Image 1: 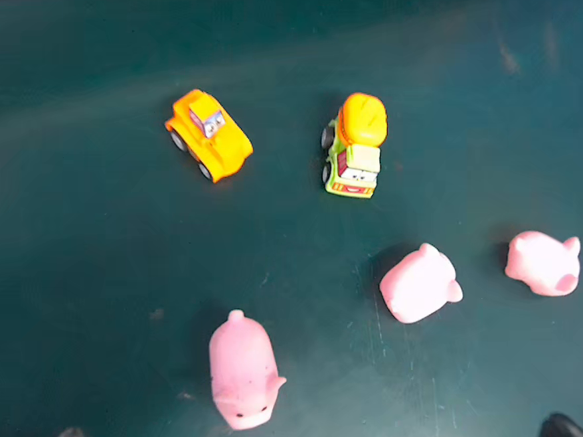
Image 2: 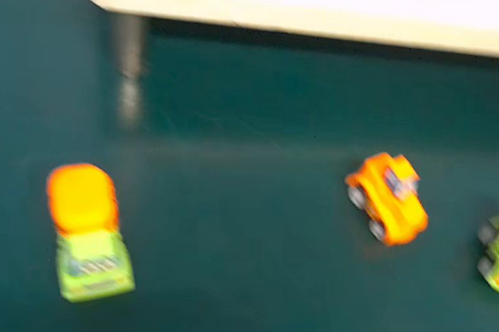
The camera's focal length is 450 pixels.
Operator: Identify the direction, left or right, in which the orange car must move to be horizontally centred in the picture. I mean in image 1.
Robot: Right
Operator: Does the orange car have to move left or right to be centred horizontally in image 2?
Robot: Left
